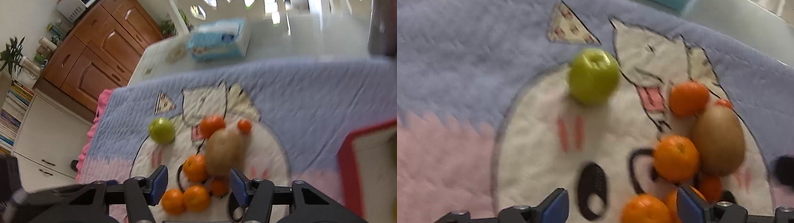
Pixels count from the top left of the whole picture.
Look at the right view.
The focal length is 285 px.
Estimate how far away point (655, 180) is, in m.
0.24
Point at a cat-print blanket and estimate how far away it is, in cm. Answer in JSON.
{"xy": [432, 148], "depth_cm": 18.2}
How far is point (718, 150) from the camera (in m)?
0.23
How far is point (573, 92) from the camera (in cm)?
23.1
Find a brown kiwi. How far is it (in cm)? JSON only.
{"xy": [718, 141], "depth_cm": 23.3}
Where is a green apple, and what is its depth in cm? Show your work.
Position in the image: (593, 81)
Opposite edges: (575, 100), (609, 53)
Apparent size = √((609 − 575)² + (100 − 53)²) = 58 px
Physical size ≈ 4.8 cm
Distance = focal length × physical size / apparent size = 285 × 4.8 / 58 = 23.6 cm
